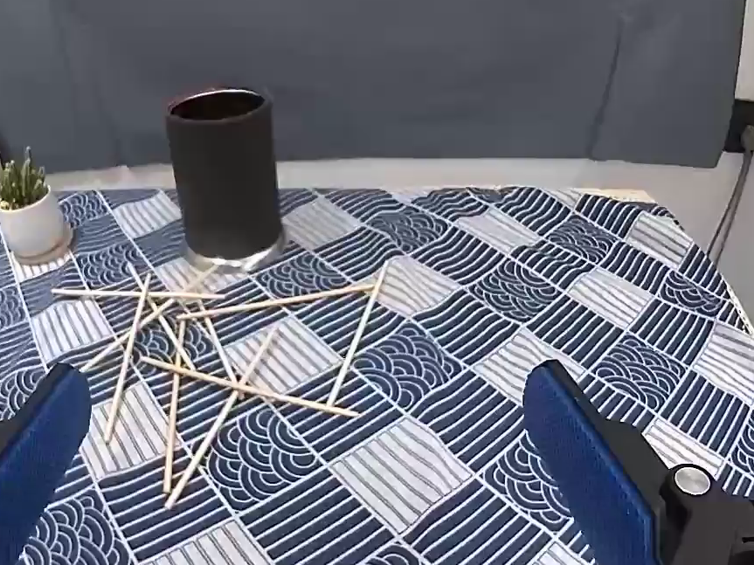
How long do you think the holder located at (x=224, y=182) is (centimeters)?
About 19.1 cm.
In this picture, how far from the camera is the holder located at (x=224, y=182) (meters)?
About 0.505 m.
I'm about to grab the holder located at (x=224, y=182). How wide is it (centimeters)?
About 10.0 cm.
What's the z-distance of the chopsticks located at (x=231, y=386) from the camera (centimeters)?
About 40.2 cm.
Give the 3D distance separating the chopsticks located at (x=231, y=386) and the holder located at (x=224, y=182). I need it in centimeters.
About 19.5 cm.
